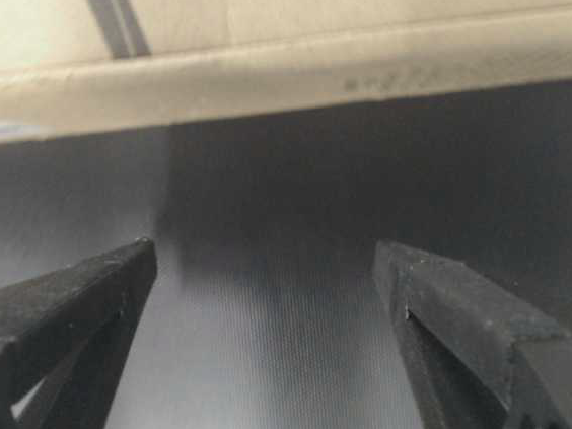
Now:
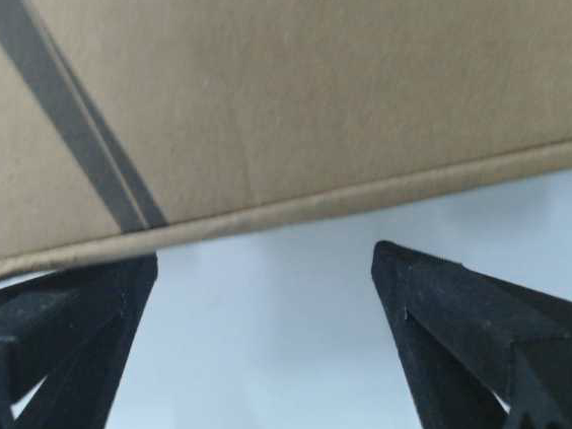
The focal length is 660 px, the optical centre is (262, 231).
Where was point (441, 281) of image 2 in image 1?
on the gripper
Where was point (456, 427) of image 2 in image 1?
on the gripper
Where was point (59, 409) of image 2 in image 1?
on the gripper
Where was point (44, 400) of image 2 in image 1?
on the gripper
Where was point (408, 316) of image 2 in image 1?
on the gripper
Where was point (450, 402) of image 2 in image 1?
on the gripper
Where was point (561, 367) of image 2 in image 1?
on the gripper
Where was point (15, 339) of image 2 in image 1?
on the gripper
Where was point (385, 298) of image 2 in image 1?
on the gripper
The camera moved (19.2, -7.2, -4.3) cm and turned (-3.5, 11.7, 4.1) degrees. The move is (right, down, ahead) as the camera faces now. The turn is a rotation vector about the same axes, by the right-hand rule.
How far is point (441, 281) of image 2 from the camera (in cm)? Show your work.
Same point in image 1: it moves with the camera, so can't triangulate
Depth ≈ 11.6 cm
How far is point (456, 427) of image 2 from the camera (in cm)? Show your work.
Same point in image 1: it moves with the camera, so can't triangulate
Depth ≈ 11.6 cm
